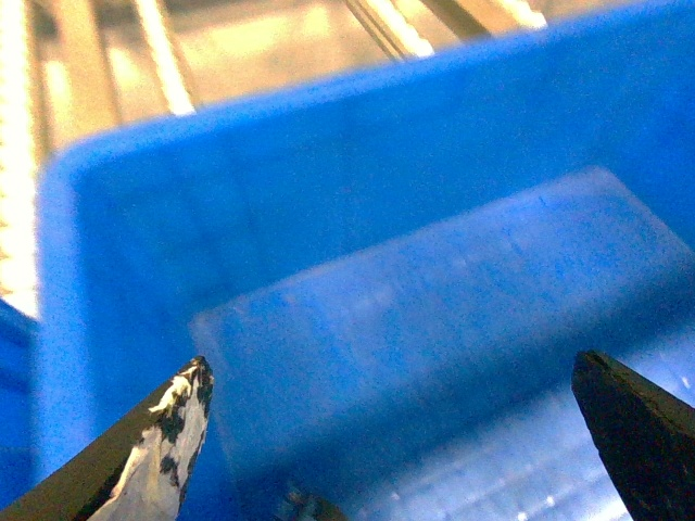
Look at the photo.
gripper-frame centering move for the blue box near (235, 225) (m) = 0.08 to the left / 0.04 down
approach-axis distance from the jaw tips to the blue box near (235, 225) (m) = 0.16
